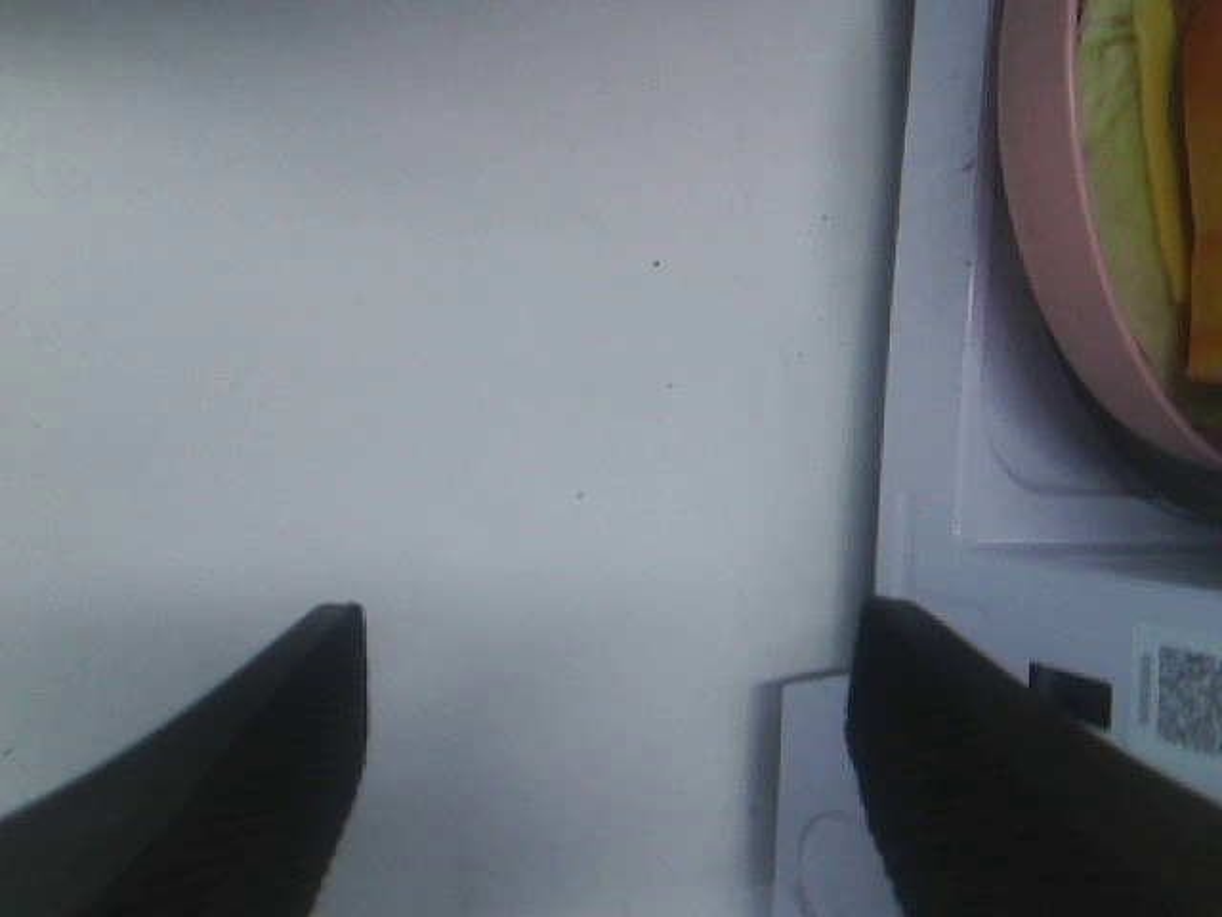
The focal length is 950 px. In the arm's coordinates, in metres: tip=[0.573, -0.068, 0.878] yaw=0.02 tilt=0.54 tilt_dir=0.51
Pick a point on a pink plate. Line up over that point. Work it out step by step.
Pink plate: pixel (1037, 90)
Spot straight below the gripper: (351, 496)
Offset right in the image ~ 0.152 m
Offset up in the image ~ 0.099 m
Image right, in the arm's axes = (cos(yaw), sin(yaw)) = (cos(0.02), sin(0.02)) = (1.000, 0.020)
Image up, in the arm's axes = (-sin(yaw), cos(yaw)) = (-0.020, 1.000)
Move = offset right * image right + offset up * image up = 0.152 * (1.000, 0.020) + 0.099 * (-0.020, 1.000) = (0.150, 0.102) m
Goal = tip + move = (0.573, -0.068) + (0.150, 0.102) = (0.723, 0.034) m
Distance to move = sqrt(0.150**2 + 0.102**2) = 0.181 m
Lined up to begin with (within 0.02 m)? 0.181 >= 0.02, so no
